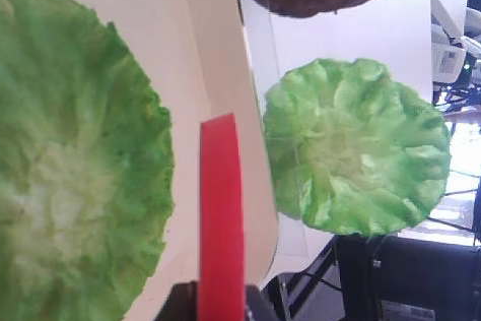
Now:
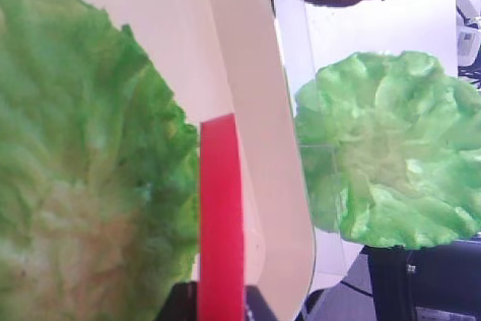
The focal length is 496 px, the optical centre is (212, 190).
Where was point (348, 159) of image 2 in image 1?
[311, 153]
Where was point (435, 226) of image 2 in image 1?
[387, 215]
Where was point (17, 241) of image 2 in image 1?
[18, 185]
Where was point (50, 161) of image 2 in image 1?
[46, 126]
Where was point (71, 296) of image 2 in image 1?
[59, 236]
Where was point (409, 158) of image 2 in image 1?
[363, 154]
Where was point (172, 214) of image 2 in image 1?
[146, 182]
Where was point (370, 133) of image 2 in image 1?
[330, 130]
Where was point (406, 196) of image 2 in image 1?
[361, 187]
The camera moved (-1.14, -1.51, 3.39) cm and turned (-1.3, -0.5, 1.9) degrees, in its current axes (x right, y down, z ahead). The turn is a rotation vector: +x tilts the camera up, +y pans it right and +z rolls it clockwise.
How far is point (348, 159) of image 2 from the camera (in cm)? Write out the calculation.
In image 1: (311, 153)
Lens distortion: small
With the camera's turn undone = (311, 153) rotated by (1.3, 0.5, -1.9) degrees = (314, 138)
Shift in x = 314 - 348 = -34 px
Pixels from centre = 314 - 212 = 102 px
Depth = (focal length * move right - pixels from centre * move ahead) / shift = (496 * (-1.14) - 102 * 3.39) / (-34) = (-565.44 - 345.78) / (-34) = -911.22 / (-34) = 26.8 cm
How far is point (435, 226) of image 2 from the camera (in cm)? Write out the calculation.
In image 1: (387, 215)
Lens distortion: small
With the camera's turn undone = (387, 215) rotated by (1.3, 0.5, -1.9) degrees = (392, 198)
Shift in x = 392 - 435 = -43 px
Pixels from centre = 392 - 212 = 180 px
Depth = (focal length * move right - pixels from centre * move ahead) / shift = (496 * (-1.14) - 180 * 3.39) / (-43) = (-565.44 - 610.2) / (-43) = -1175.64 / (-43) = 27.3 cm
